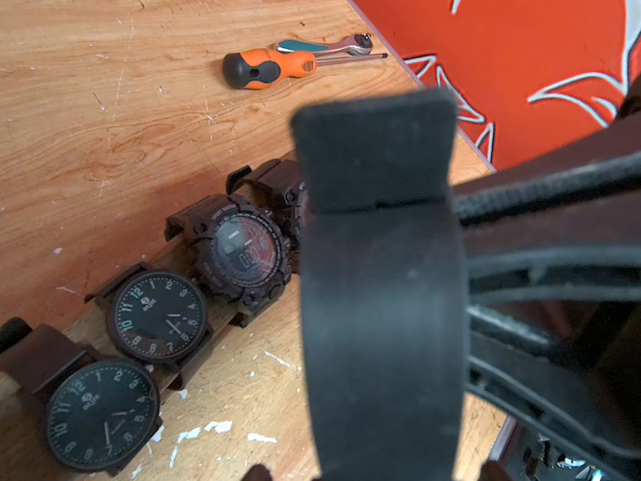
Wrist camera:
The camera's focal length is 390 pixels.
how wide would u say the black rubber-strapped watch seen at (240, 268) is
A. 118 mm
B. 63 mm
B
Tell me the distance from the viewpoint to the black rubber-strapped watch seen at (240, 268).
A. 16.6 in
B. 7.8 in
B
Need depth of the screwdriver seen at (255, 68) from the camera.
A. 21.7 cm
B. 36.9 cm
B
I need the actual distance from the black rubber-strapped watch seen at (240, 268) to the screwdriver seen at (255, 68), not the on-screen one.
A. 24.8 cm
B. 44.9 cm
A
